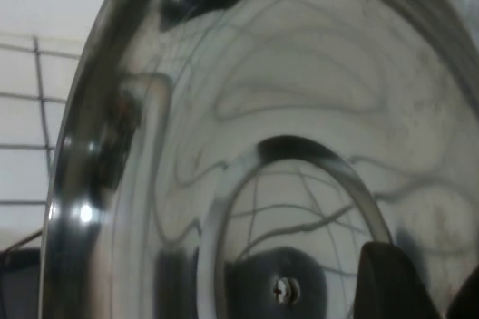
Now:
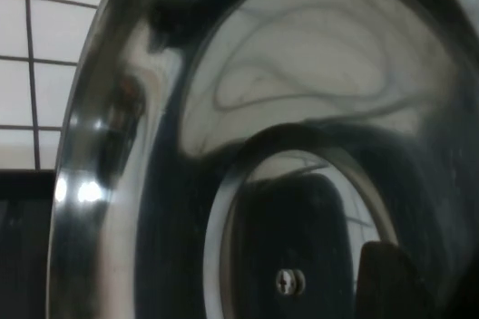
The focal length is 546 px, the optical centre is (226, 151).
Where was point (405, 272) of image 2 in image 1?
on the gripper
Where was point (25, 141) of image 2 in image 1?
out of view
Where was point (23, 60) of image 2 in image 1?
out of view
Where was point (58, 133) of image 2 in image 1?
out of view
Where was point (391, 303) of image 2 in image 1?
on the gripper
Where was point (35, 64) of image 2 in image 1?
out of view
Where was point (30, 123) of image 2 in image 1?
out of view
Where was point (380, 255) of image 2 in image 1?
on the gripper
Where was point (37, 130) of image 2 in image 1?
out of view
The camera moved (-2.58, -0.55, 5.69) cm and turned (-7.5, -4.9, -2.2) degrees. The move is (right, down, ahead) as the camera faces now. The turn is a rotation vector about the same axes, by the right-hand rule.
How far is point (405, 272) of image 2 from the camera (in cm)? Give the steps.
In image 1: it moves with the camera, so can't triangulate
Depth: about 9.7 cm
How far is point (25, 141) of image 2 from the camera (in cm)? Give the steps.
In image 1: out of view, so can't triangulate
Depth: about 30.4 cm
